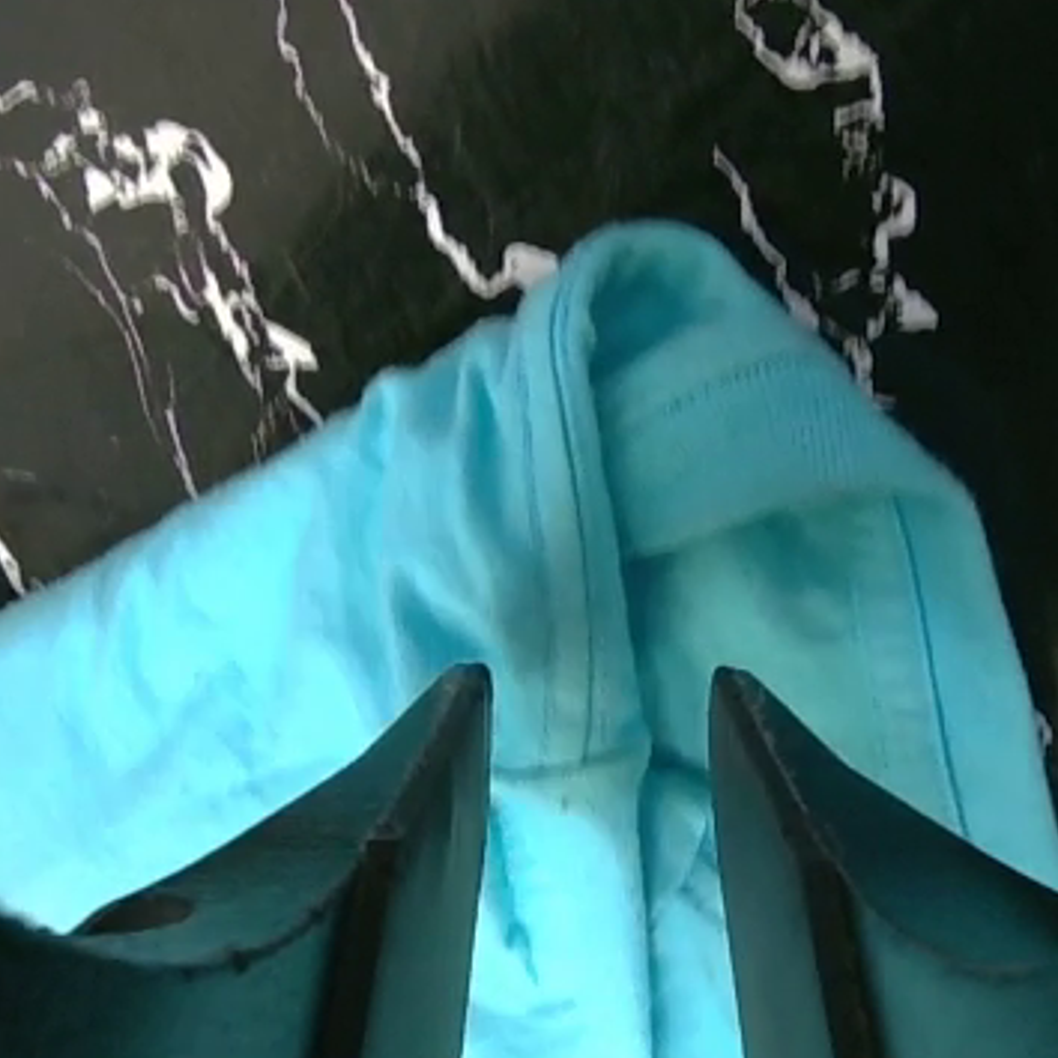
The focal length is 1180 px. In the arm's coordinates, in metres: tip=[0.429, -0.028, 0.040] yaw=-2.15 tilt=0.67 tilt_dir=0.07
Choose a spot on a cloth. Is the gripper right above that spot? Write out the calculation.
Cloth: at (635, 491)
Going straight down, the gripper lands at: (618, 672)
Gap right in the picture ≈ 0.002 m
Gap up in the picture ≈ 0.024 m
Picture right, in the arm's axes = (cos(yaw), sin(yaw)) = (cos(-2.15), sin(-2.15)) = (-0.547, -0.837)
Picture up, in the arm's axes = (-sin(yaw), cos(yaw)) = (0.837, -0.547)
Move = gap right · picture right + gap up · picture up = 0.002 · (-0.547, -0.837) + 0.024 · (0.837, -0.547) = (0.019, -0.015) m
Goal = tip + move = (0.429, -0.028) + (0.019, -0.015) = (0.448, -0.043) m
Distance to move = √(0.019² + (-0.015)²) = 0.024 m
Lined up (within 0.02 m)? 0.024 ≥ 0.02, so no
